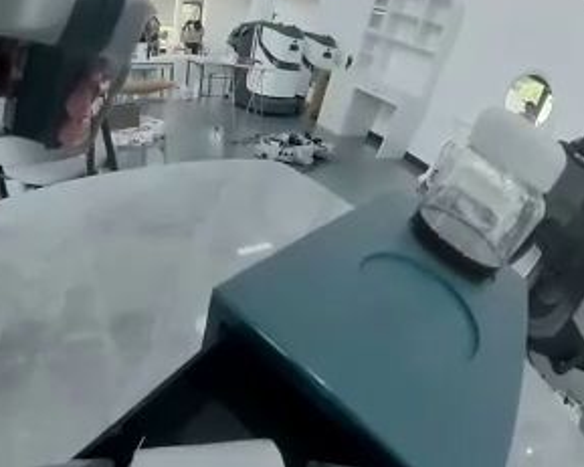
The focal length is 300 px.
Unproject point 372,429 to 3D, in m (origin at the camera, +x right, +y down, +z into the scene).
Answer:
(0.035, 0.072, 0.102)

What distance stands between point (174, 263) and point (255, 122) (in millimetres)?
3565

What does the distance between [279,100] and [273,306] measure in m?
4.128

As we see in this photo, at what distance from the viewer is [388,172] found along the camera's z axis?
3.395 metres

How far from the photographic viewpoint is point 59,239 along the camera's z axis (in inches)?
10.56

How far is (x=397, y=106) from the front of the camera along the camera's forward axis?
3.511 m

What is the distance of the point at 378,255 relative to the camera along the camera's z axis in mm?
199

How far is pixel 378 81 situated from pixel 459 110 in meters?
0.940

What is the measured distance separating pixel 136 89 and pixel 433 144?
3428 millimetres

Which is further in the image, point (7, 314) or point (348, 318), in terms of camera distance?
point (7, 314)

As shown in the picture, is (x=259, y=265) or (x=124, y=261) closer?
(x=259, y=265)

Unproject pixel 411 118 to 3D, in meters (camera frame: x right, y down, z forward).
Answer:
(1.414, -1.370, 3.694)

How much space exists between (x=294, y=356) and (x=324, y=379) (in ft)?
0.050

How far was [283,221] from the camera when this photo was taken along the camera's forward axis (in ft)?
1.343

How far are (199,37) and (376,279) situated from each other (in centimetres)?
564.3

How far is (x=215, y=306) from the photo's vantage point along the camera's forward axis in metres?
0.135

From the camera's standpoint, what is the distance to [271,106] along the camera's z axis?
151.69 inches

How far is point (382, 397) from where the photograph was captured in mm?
116

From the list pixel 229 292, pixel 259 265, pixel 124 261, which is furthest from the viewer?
pixel 124 261

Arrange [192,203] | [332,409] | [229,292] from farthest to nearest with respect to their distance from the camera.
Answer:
[192,203], [229,292], [332,409]

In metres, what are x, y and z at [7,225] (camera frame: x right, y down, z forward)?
(-0.326, -0.031, 0.263)

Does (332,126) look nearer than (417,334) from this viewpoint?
No

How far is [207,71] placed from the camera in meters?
4.156
